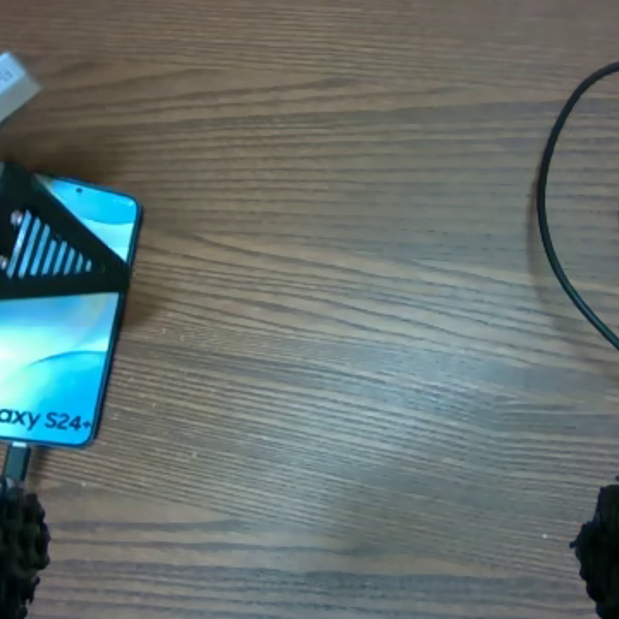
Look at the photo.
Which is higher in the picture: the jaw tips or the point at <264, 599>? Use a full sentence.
The jaw tips are higher in the picture.

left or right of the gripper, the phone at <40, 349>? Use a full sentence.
Aligning the TCP with the phone at <40, 349> requires a shift to the left.

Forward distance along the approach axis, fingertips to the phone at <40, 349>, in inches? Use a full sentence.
Moving straight along its axis, the tool tip reaches the level of the phone at <40, 349> after 8.2 inches.

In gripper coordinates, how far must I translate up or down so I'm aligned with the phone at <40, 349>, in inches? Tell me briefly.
Move 3.3 inches down.

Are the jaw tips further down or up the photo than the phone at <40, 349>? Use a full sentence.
In the photo, the jaw tips appear further down.

